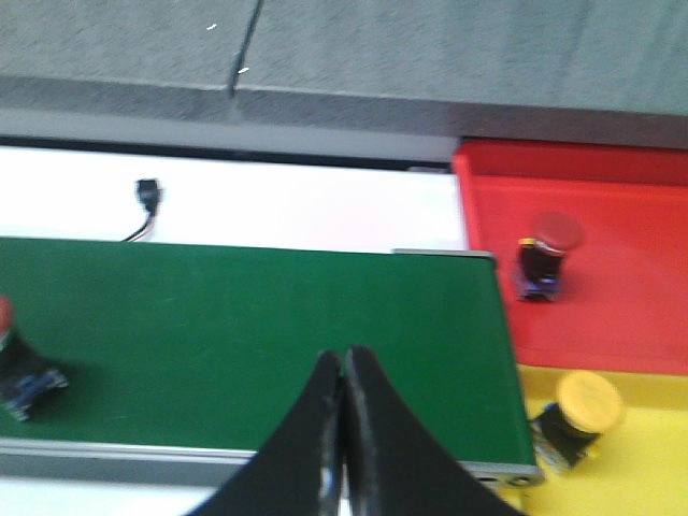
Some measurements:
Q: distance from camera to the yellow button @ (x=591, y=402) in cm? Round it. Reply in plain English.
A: 32cm, roughly.
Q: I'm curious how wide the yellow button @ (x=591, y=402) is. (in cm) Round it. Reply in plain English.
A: 4cm wide.
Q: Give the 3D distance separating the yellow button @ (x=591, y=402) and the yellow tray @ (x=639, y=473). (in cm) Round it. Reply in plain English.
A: About 10cm.
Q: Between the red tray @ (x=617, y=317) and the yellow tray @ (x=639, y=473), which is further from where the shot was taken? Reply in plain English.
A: The red tray, I'd say.
